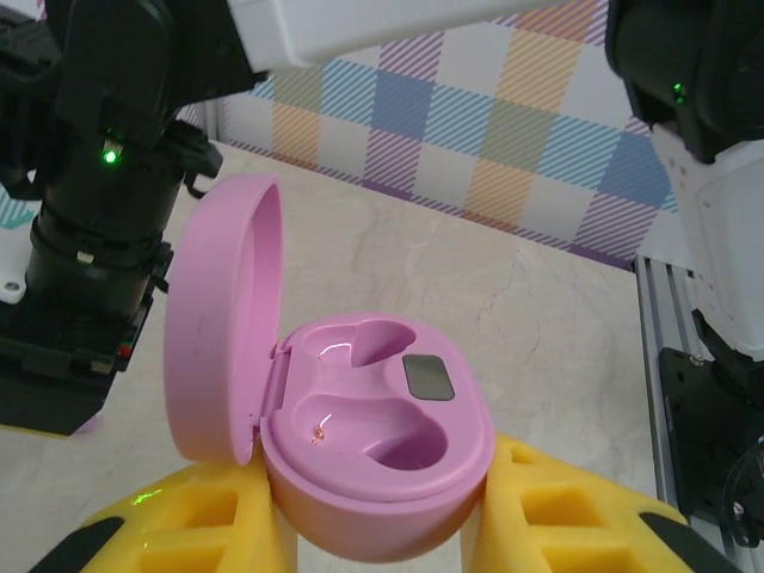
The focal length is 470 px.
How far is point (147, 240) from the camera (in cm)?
23.8
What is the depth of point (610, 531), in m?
0.06
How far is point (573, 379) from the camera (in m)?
0.47
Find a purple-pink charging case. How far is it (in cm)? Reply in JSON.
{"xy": [407, 492], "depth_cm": 6.4}
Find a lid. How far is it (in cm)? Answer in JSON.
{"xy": [223, 299], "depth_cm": 5.4}
